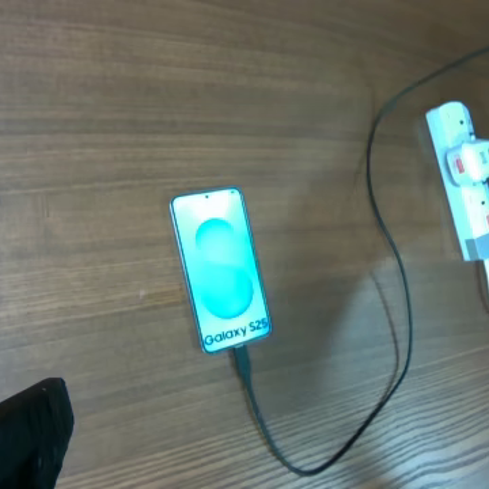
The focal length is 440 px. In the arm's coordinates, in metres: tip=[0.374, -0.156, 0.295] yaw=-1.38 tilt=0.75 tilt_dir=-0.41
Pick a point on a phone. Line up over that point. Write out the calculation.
Phone: pixel (208, 212)
Spot straight below the gripper: (112, 330)
Offset right in the picture ~ 0.077 m
Offset up in the picture ~ 0.108 m
Picture right, in the arm's axes = (cos(yaw), sin(yaw)) = (cos(-1.38), sin(-1.38)) = (0.190, -0.982)
Picture up, in the arm's axes = (-sin(yaw), cos(yaw)) = (0.982, 0.190)
Move = offset right * picture right + offset up * picture up = 0.077 * (0.190, -0.982) + 0.108 * (0.982, 0.190) = (0.121, -0.055) m
Goal = tip + move = (0.374, -0.156) + (0.121, -0.055) = (0.495, -0.211) m
Distance to move = sqrt(0.121**2 + (-0.055)**2) = 0.133 m
Lined up to begin with (within 0.02 m)? 0.133 >= 0.02, so no
